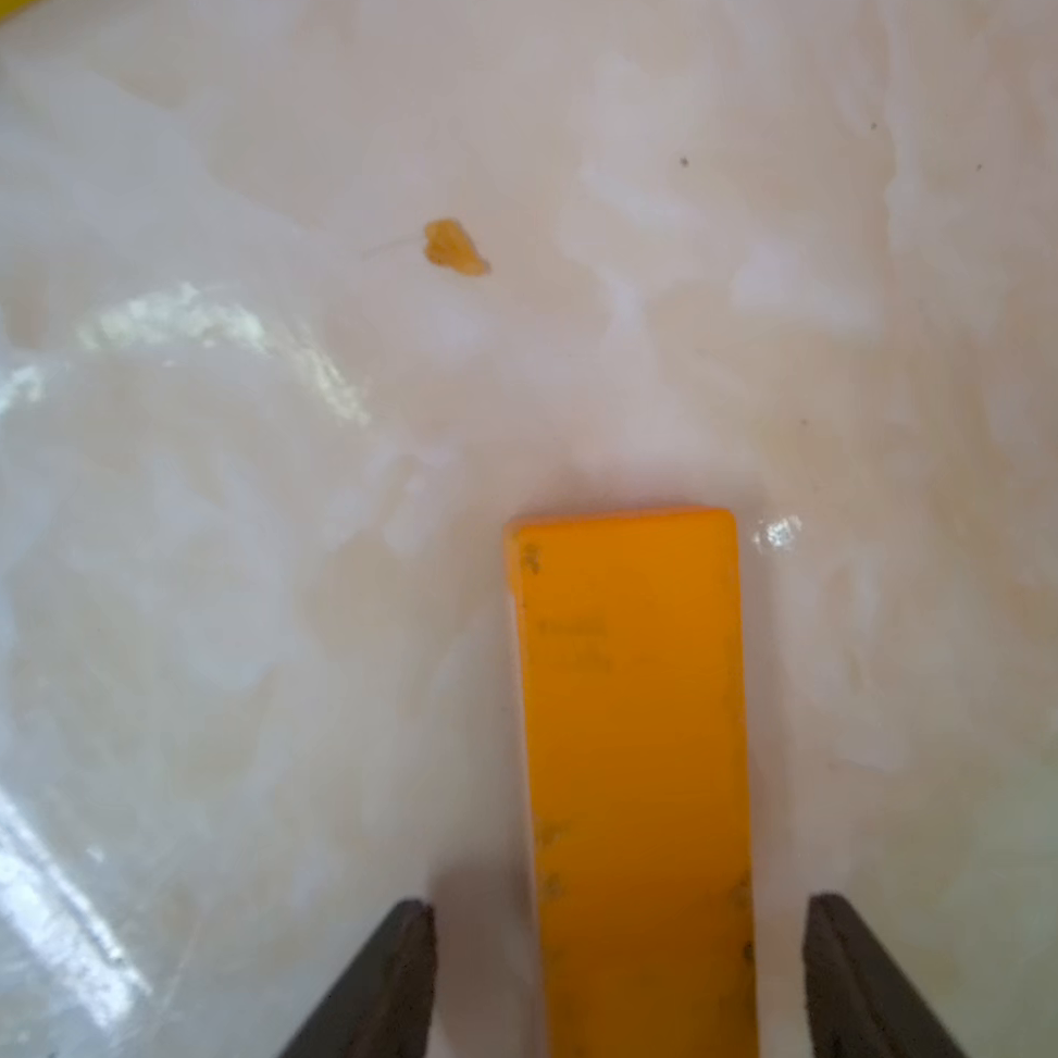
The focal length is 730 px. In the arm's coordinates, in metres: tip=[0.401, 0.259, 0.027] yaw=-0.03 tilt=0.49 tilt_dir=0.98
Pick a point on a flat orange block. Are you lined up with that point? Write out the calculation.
Flat orange block: at (637, 799)
Spot straight below the gripper: (608, 952)
Gap right in the image ≈ 0.003 m
Gap up in the image ≈ 0.020 m
Image right, in the arm's axes = (cos(yaw), sin(yaw)) = (cos(-0.03), sin(-0.03)) = (1.000, -0.030)
Image up, in the arm's axes = (-sin(yaw), cos(yaw)) = (0.030, 1.000)
Move = gap right * image right + gap up * image up = 0.003 * (1.000, -0.030) + 0.020 * (0.030, 1.000) = (0.004, 0.020) m
Goal = tip + move = (0.401, 0.259) + (0.004, 0.020) = (0.405, 0.279) m
Length of the move = sqrt(0.004^2 + 0.020^2) = 0.02040 m
Lined up (within 0.02 m)? 0.02040 >= 0.02, so no
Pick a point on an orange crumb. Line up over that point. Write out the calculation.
Orange crumb: at (456, 248)
Spot straight below the gripper: (608, 952)
Gap right in the image ≈ -0.019 m
Gap up in the image ≈ 0.085 m
Image right, in the arm's axes = (cos(yaw), sin(yaw)) = (cos(-0.03), sin(-0.03)) = (1.000, -0.030)
Image up, in the arm's axes = (-sin(yaw), cos(yaw)) = (0.030, 1.000)
Move = gap right * image right + gap up * image up = -0.019 * (1.000, -0.030) + 0.085 * (0.030, 1.000) = (-0.016, 0.086) m
Goal = tip + move = (0.401, 0.259) + (-0.016, 0.086) = (0.385, 0.345) m
Length of the move = sqrt((-0.016)^2 + 0.086^2) = 0.087 m
Lined up already (within 0.02 m)? 0.087 >= 0.02, so no
